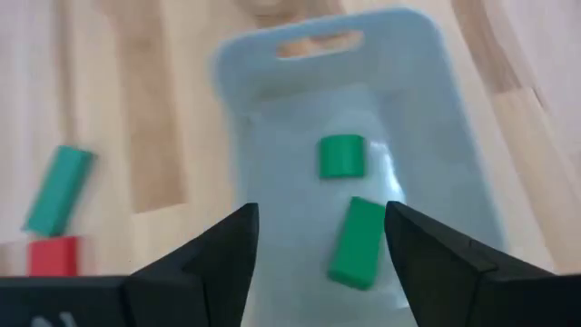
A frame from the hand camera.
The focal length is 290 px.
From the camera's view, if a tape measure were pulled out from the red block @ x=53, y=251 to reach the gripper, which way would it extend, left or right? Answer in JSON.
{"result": "right"}

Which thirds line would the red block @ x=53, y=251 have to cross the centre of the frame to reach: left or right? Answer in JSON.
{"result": "right"}

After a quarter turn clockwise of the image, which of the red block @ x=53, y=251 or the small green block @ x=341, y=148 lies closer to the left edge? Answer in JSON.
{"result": "the red block"}

